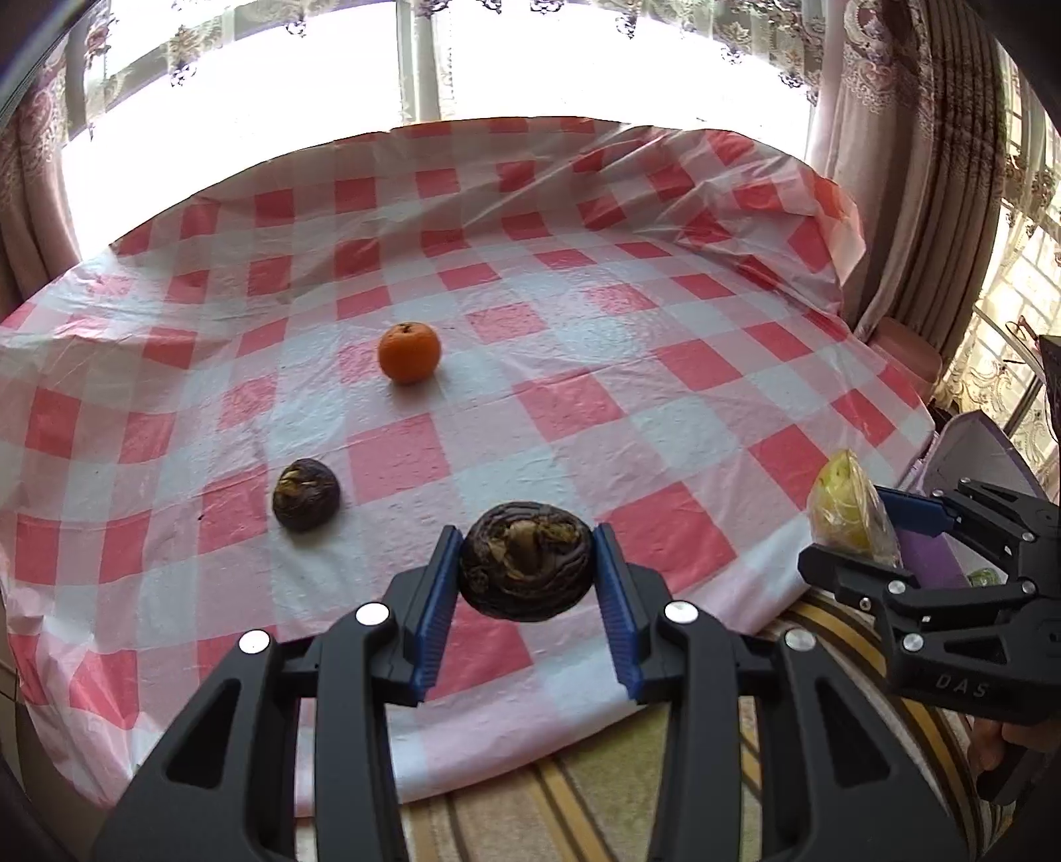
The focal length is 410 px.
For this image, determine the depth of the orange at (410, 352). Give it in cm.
25.8 centimeters.
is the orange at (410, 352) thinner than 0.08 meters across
Yes.
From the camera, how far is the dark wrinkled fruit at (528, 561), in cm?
10.4 centimeters.
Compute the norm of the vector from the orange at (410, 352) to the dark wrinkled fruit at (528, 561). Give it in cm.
19.4 centimeters.
